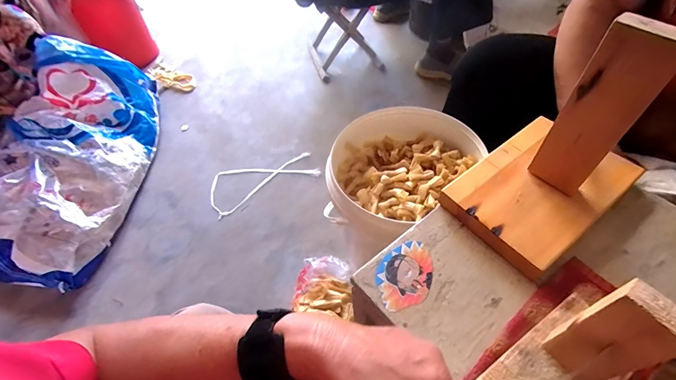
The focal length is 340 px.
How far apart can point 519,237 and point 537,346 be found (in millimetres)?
113

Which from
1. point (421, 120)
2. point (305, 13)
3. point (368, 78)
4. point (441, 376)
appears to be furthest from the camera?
point (305, 13)

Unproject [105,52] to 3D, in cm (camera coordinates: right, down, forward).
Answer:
(-74.9, -44.4, 108.9)

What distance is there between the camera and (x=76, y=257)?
88.3 centimetres

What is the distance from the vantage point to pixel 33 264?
0.844 meters

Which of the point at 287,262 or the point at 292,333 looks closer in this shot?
the point at 292,333

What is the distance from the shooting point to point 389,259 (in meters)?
0.399

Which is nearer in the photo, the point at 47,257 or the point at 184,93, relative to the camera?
the point at 47,257

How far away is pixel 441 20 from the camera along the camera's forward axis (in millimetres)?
1228

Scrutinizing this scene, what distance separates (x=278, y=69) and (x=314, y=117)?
0.514m

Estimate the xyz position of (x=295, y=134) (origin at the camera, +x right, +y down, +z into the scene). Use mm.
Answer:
(-148, -194, 1185)

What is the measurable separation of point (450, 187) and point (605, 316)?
21.1 cm

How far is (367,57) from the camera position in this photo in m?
1.456

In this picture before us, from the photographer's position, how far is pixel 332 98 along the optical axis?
4.236 feet

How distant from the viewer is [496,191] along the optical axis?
41.4cm

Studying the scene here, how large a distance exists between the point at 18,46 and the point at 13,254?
64.4 cm

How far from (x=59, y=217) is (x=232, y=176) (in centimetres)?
45.4

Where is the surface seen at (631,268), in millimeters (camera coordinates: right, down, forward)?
(319, 86, 367)

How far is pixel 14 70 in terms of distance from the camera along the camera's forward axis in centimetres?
105.5

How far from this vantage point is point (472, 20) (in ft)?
3.927

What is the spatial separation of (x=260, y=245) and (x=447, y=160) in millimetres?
552

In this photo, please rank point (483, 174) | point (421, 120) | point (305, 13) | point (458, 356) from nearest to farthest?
1. point (458, 356)
2. point (483, 174)
3. point (421, 120)
4. point (305, 13)

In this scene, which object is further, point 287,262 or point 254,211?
point 254,211
